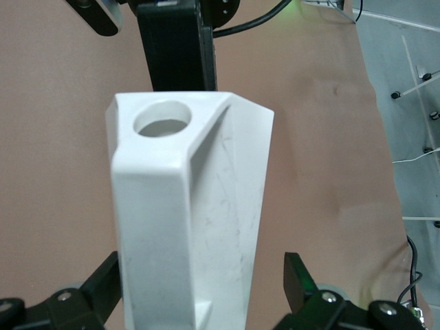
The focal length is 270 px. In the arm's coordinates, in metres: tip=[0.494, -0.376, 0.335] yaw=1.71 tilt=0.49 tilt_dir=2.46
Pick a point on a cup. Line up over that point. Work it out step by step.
Cup: pixel (186, 226)
Spot straight below the gripper: (205, 268)
Gap right in the picture ≈ -0.030 m
Gap up in the picture ≈ 0.024 m
Picture right, in the arm's axes = (cos(yaw), sin(yaw)) = (cos(1.71), sin(1.71)) = (-0.139, 0.990)
Picture up, in the arm's axes = (-sin(yaw), cos(yaw)) = (-0.990, -0.139)
Move = gap right × picture right + gap up × picture up = -0.030 × (-0.139, 0.990) + 0.024 × (-0.990, -0.139) = (-0.020, -0.033) m
Goal = tip + move = (0.494, -0.376) + (-0.020, -0.033) = (0.474, -0.409) m
Distance to move = √((-0.020)² + (-0.033)²) = 0.039 m
Lined up before moving (within 0.02 m)? 0.039 ≥ 0.02, so no
